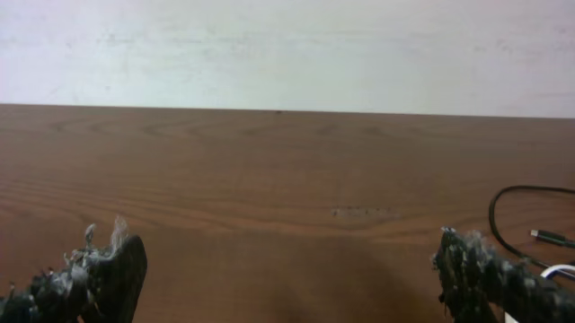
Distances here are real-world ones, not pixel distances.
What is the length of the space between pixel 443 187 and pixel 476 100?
27.7cm

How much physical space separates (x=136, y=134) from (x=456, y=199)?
0.523 m

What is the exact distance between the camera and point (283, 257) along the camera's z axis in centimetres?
29.7

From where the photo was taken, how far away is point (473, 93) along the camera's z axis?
551mm

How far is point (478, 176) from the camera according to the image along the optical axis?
0.404 m

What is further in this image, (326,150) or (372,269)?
(326,150)

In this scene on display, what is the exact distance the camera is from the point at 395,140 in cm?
49.3

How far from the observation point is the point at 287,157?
0.452m

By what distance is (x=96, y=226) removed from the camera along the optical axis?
0.335 metres

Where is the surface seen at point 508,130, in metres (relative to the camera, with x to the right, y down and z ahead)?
(0.399, -0.053, 0.514)

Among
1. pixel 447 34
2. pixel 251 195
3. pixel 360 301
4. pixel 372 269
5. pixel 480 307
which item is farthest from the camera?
pixel 447 34

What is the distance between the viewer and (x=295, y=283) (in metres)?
0.271

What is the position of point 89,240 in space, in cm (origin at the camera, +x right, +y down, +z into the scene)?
(-21.5, 8.8, 31.8)

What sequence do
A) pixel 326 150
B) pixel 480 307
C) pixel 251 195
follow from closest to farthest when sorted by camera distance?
pixel 480 307, pixel 251 195, pixel 326 150

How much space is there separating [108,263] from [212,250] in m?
0.239

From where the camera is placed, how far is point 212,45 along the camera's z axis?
551 millimetres

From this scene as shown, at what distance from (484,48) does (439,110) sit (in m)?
0.128

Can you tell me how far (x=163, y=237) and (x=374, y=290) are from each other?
0.736ft

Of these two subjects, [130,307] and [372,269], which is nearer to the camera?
[130,307]

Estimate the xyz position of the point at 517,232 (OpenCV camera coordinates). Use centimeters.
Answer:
(25.5, 8.0, 31.7)

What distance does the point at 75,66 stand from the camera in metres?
0.602

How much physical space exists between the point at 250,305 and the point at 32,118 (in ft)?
2.080

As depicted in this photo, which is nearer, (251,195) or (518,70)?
(251,195)
